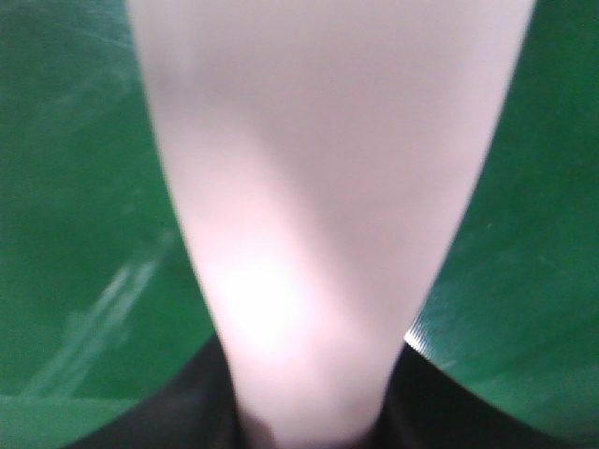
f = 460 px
Is the surface at (x=314, y=223) nearer the camera than the surface at (x=450, y=329), or is it the reverse? Tell me briefly. It's the surface at (x=314, y=223).
Calculate the distance from the surface at (x=165, y=59) to the surface at (x=254, y=190). Give it in m. Tell me briefly. That's roughly 0.074 m.
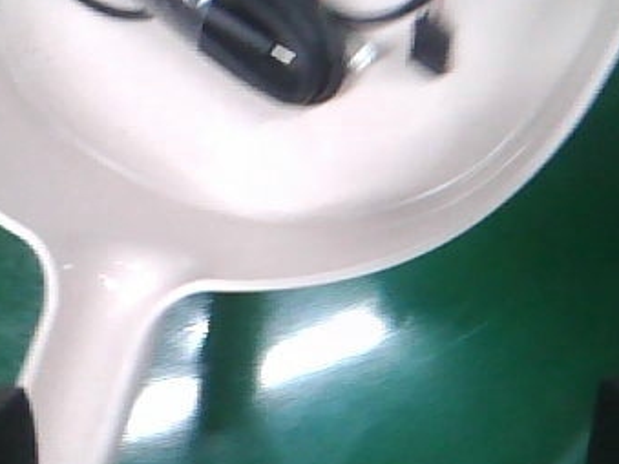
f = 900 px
Is the surface at (x=603, y=415) nearer the camera than the surface at (x=256, y=103), or is it the reverse? Tell me briefly. It's the surface at (x=603, y=415).
Calculate the distance from the surface at (x=256, y=103) to the surface at (x=581, y=30). Give it in m. Tell me briefly. That's roughly 0.101 m.
